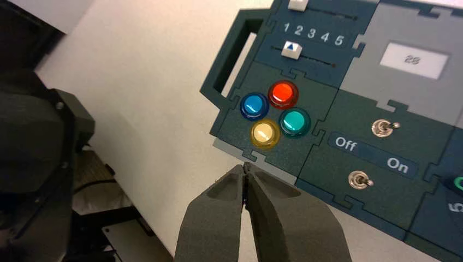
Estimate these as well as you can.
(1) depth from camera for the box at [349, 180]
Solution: 21.5 cm
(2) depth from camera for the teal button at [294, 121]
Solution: 23.4 cm
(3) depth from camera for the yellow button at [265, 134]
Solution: 24.1 cm
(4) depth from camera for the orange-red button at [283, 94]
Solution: 24.3 cm
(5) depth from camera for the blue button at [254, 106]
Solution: 25.1 cm
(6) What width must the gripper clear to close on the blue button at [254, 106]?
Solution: 3.2 cm
